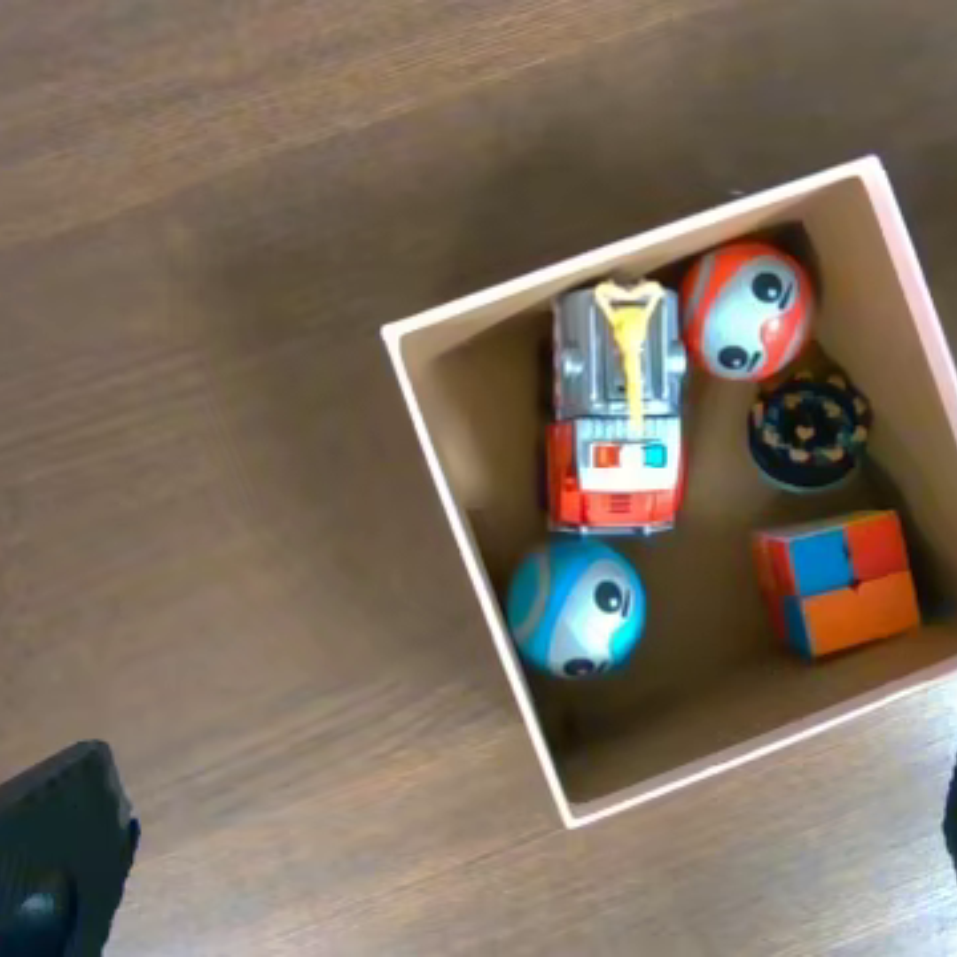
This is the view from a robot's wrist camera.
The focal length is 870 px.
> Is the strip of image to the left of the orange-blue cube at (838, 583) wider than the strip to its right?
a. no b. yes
b
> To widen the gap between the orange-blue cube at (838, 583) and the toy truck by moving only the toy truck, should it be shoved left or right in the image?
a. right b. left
b
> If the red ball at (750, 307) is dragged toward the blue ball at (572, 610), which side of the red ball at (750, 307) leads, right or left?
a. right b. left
b
